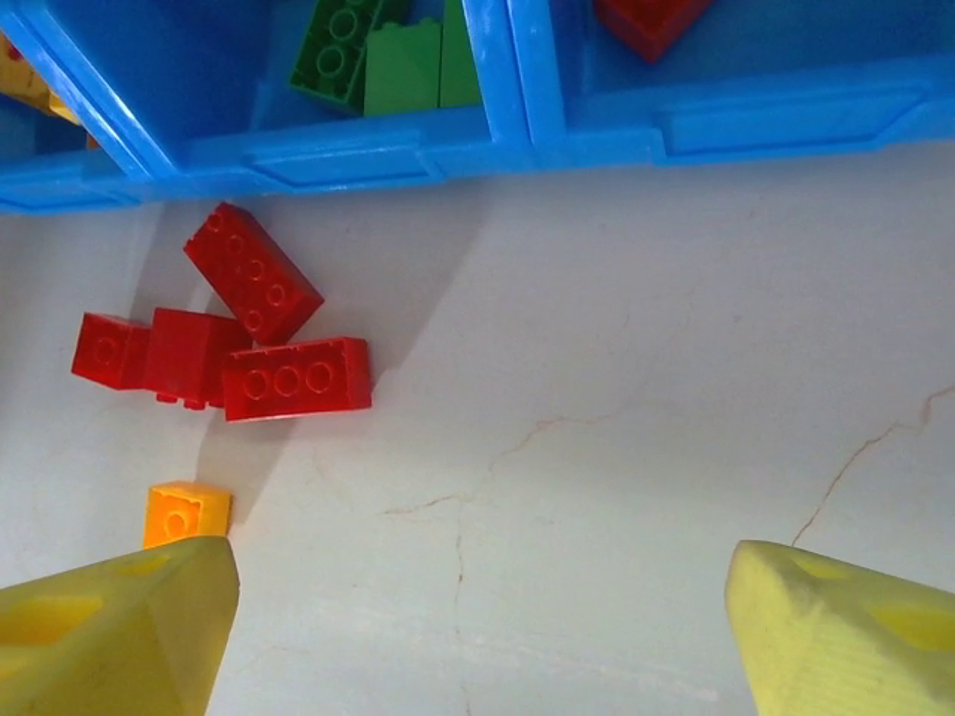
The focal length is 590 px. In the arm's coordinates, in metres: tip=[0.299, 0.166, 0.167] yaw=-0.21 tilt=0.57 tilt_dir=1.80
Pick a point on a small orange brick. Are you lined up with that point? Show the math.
Small orange brick: pixel (184, 510)
Going straight down, the gripper lands at: (579, 456)
Gap right in the picture ~ -0.180 m
Gap up in the picture ~ -0.030 m
Picture right, in the arm's axes = (cos(yaw), sin(yaw)) = (cos(-0.21), sin(-0.21)) = (0.978, -0.208)
Picture up, in the arm's axes = (-sin(yaw), cos(yaw)) = (0.208, 0.978)
Move = gap right * picture right + gap up * picture up = -0.180 * (0.978, -0.208) + (-0.030) * (0.208, 0.978) = (-0.182, 0.008) m
Goal = tip + move = (0.299, 0.166) + (-0.182, 0.008) = (0.117, 0.174) m
Distance to move = sqrt((-0.182)**2 + 0.008**2) = 0.182 m
Lined up (within 0.02 m)? 0.182 >= 0.02, so no
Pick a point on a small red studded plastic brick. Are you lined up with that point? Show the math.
Small red studded plastic brick: pixel (243, 264)
Going straight down, the gripper lands at: (579, 456)
Gap right in the picture ~ -0.149 m
Gap up in the picture ~ 0.083 m
Picture right, in the arm's axes = (cos(yaw), sin(yaw)) = (cos(-0.21), sin(-0.21)) = (0.978, -0.208)
Picture up, in the arm's axes = (-sin(yaw), cos(yaw)) = (0.208, 0.978)
Move = gap right * picture right + gap up * picture up = -0.149 * (0.978, -0.208) + 0.083 * (0.208, 0.978) = (-0.128, 0.112) m
Goal = tip + move = (0.299, 0.166) + (-0.128, 0.112) = (0.171, 0.278) m
Distance to move = sqrt((-0.128)**2 + 0.112**2) = 0.170 m
Lined up (within 0.02 m)? 0.170 >= 0.02, so no
